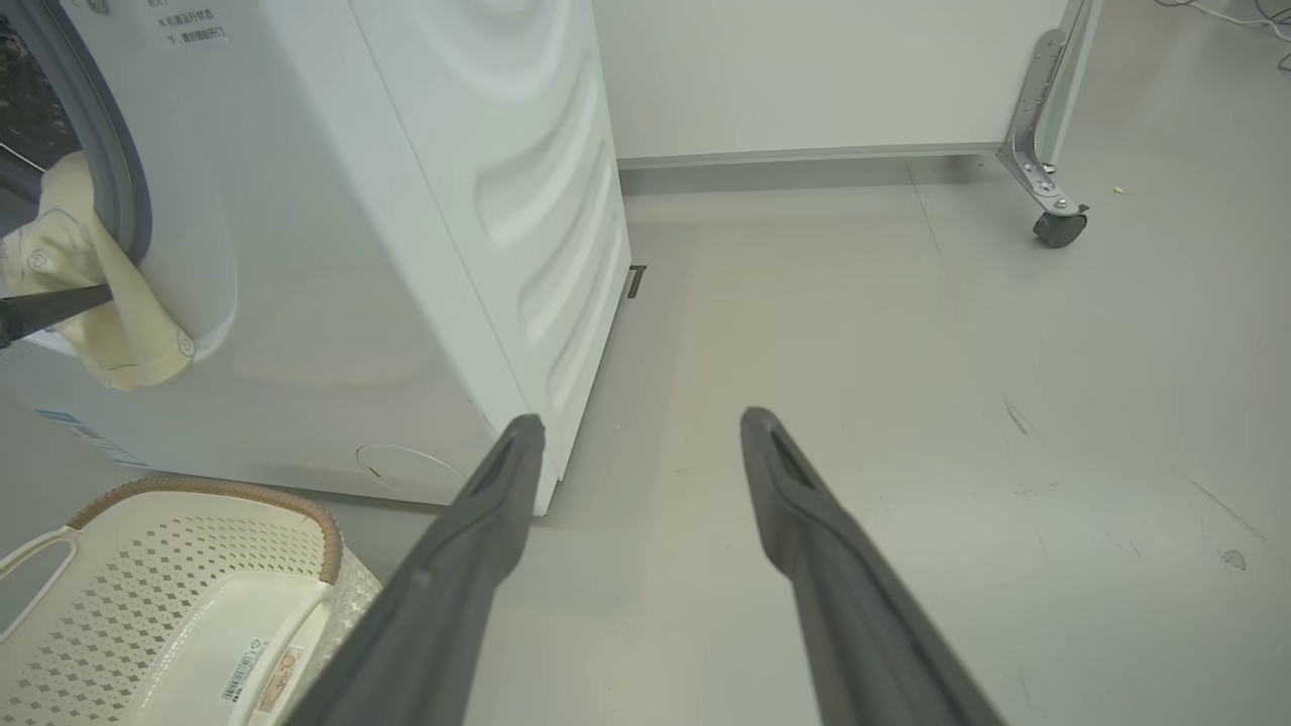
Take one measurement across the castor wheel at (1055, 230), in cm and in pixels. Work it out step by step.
Physical size ≈ 6.5 cm
Opposite edges: (1033, 230), (1081, 231)
Size in pixels = √((1081 - 1033)² + (231 - 230)²) = 48 px
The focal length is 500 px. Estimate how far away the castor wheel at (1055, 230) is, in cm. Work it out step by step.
Distance from the camera = focal length · physical size / size in pixels = 500 · 6.5 / 48 = 67.7 cm
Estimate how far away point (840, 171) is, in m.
0.920
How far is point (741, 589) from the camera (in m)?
0.438
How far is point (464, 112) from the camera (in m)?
0.313
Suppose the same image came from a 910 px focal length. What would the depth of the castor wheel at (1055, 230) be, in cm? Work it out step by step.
Distance from the camera = focal length · physical size / size in pixels = 910 · 6.5 / 48 = 123.2 cm
